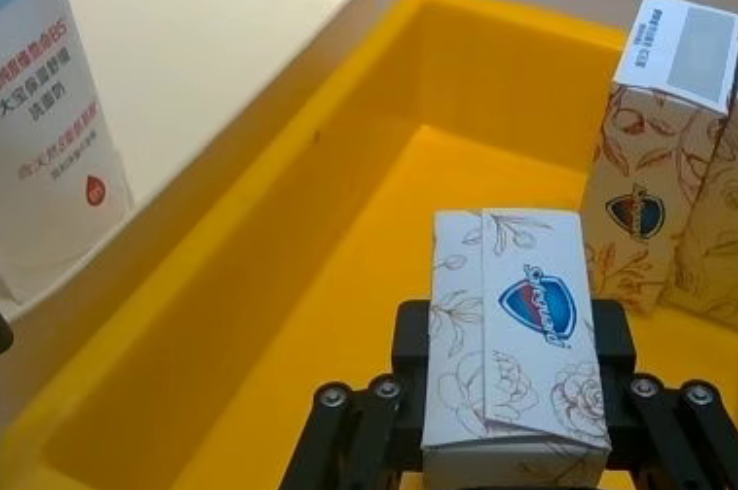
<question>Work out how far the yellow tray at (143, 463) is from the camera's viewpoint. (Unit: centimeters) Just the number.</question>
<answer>20.5</answer>
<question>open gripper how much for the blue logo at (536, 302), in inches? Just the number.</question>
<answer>0.6</answer>
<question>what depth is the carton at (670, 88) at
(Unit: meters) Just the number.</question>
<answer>0.227</answer>
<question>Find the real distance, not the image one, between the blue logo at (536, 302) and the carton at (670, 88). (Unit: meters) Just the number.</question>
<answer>0.098</answer>
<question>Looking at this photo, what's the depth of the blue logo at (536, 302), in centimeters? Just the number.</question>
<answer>15.9</answer>
